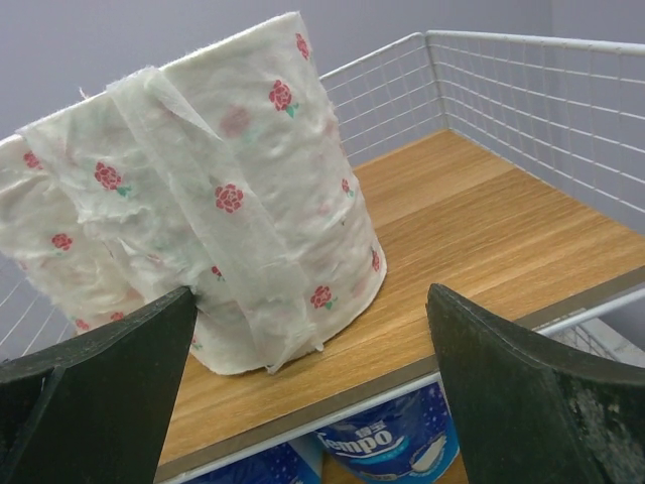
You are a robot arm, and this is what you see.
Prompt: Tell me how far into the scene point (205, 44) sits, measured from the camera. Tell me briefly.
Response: 15.0 inches, roughly.

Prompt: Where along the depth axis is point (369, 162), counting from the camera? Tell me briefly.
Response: Maybe 12.0 inches.

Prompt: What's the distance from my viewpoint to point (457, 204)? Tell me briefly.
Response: Looks like 8.4 inches.

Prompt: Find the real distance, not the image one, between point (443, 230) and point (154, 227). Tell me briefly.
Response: Approximately 5.3 inches.

